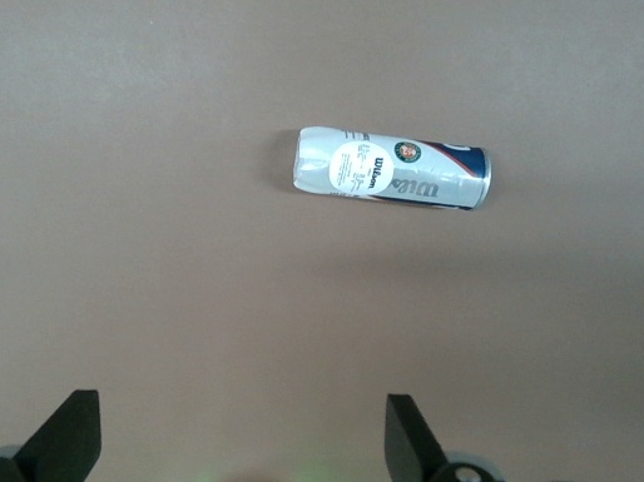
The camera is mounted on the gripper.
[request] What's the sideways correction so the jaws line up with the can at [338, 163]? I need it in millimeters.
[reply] 79 millimeters to the right
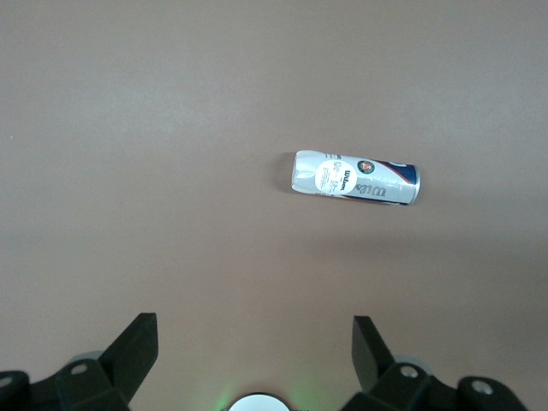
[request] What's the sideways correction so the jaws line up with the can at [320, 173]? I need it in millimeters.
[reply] 83 millimeters to the right
